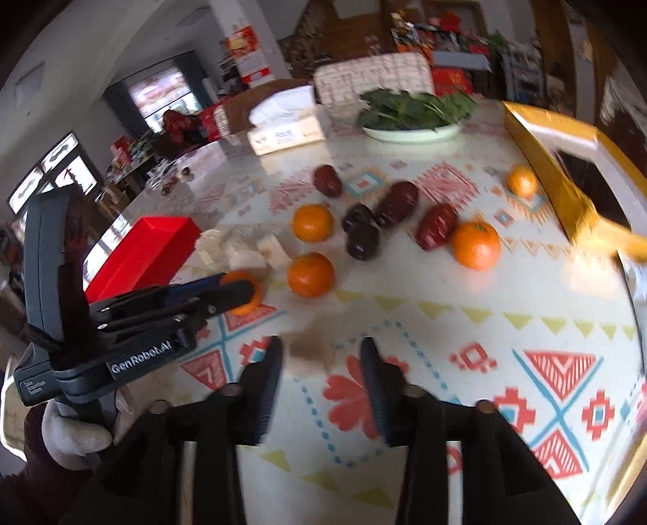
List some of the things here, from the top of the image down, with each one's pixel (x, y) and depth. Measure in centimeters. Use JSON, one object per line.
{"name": "patterned chair", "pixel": [341, 84], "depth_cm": 67.7}
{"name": "green leafy vegetable", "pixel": [388, 110], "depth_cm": 29.7}
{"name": "white tissue box", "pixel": [313, 124], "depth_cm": 36.6}
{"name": "pale green plate", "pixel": [441, 133], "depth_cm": 27.2}
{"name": "dark red date", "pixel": [326, 179], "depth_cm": 24.9}
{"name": "dark purple fruit", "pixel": [400, 202], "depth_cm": 18.9}
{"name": "dark purple fruit", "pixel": [358, 213], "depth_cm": 19.6}
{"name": "dark red date", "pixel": [435, 228], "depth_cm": 16.3}
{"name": "dark purple fruit", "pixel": [363, 240], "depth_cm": 17.8}
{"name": "white food cube", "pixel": [208, 246], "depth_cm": 24.5}
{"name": "red open box", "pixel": [155, 248], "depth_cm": 34.2}
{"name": "white food cube", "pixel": [271, 249], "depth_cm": 19.6}
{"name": "white food cube", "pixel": [239, 255], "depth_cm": 19.3}
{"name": "white food cube", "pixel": [308, 353], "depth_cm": 15.9}

